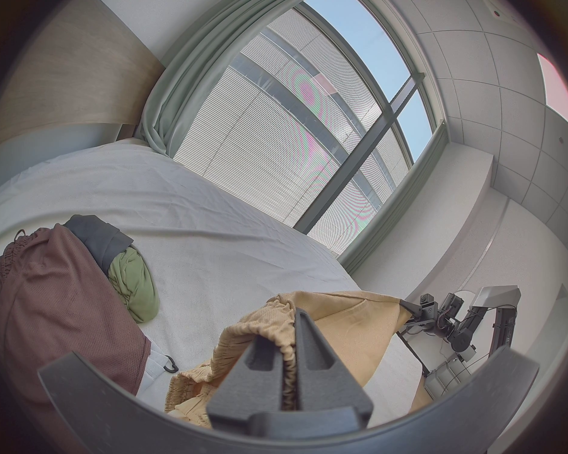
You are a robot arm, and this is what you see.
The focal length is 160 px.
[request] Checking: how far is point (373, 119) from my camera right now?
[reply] 130.1 centimeters
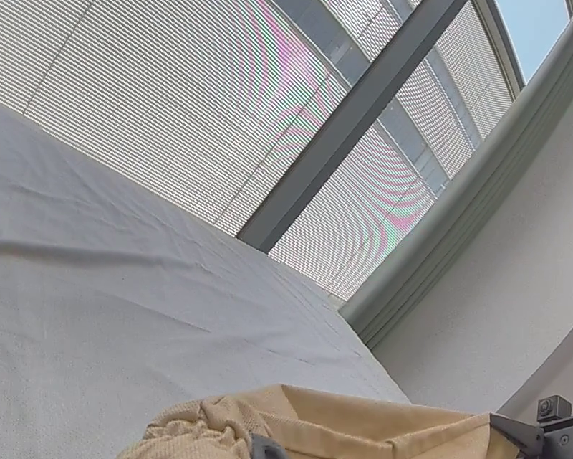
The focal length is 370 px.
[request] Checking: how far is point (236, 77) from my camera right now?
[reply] 126.6 centimeters
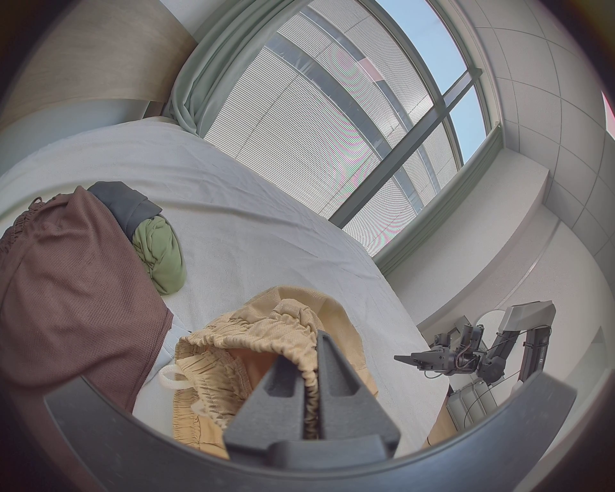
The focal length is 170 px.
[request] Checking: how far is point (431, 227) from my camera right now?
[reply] 172.7 centimeters
